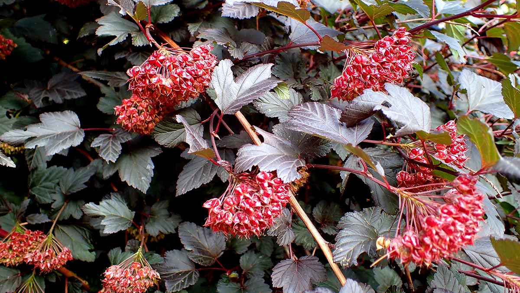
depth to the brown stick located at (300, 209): 0.325 m.
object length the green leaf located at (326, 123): 0.060 m.
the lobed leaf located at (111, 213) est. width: 0.049 m.
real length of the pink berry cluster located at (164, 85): 0.096 m.
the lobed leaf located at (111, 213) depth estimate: 0.386 m.
